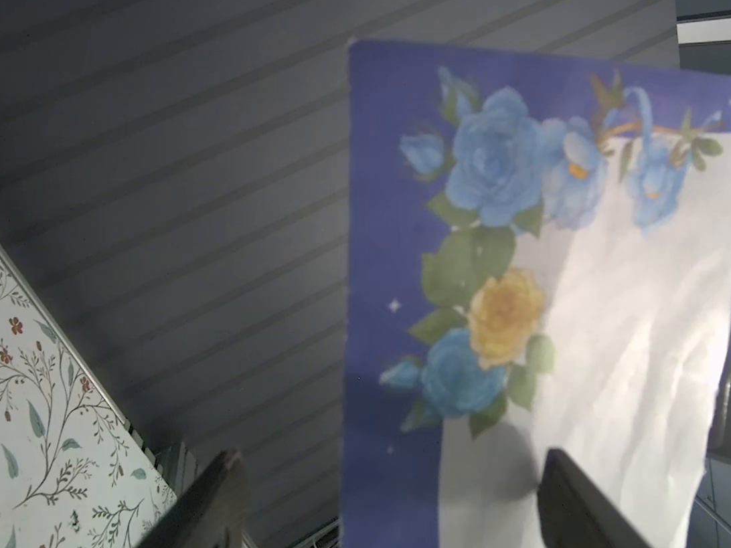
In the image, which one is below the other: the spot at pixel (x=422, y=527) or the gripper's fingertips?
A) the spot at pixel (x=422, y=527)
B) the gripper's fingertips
A) the spot at pixel (x=422, y=527)
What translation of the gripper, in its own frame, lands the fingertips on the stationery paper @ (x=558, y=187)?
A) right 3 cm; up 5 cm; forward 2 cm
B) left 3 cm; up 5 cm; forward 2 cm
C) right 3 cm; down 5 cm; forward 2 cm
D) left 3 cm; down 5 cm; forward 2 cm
A) right 3 cm; up 5 cm; forward 2 cm
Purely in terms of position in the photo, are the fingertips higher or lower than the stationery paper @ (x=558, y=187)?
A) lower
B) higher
A) lower
